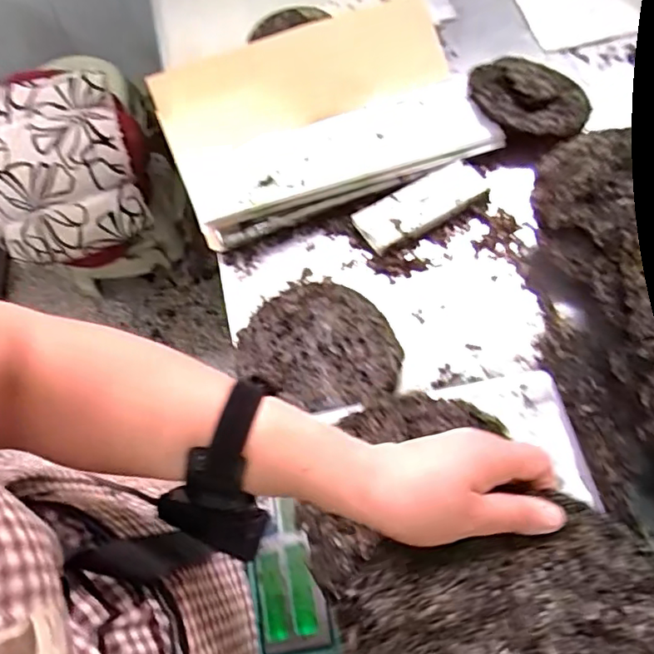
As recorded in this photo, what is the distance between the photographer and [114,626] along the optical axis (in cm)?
31.6

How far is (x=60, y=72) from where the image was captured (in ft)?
3.78

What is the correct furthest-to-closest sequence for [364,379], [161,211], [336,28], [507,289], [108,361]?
[161,211] → [336,28] → [507,289] → [364,379] → [108,361]

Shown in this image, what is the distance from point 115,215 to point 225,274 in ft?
1.61

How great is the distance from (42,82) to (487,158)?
87.7cm

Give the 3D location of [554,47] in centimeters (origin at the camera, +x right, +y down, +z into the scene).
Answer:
(39.2, -48.2, 99.0)

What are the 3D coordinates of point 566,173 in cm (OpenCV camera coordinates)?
(31.9, -20.5, 76.7)

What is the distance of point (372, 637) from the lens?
333mm

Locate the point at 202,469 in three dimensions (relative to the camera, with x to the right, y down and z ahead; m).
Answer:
(-0.073, 0.084, 0.339)

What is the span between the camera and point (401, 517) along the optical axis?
33.7 centimetres

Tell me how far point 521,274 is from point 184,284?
979 mm

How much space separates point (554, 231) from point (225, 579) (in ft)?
1.96

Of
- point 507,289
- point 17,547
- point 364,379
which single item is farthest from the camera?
point 507,289

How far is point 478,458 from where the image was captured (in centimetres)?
34.9

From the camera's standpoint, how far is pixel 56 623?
21.2 cm

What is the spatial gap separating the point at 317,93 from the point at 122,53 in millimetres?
930

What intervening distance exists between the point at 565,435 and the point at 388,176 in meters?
0.48

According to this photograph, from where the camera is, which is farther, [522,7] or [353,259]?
[522,7]

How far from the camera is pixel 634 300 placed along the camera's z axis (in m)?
0.69

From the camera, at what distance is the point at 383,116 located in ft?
2.92

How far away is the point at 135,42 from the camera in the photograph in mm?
1588

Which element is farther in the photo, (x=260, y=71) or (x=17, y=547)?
(x=260, y=71)

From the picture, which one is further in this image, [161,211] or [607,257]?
[161,211]
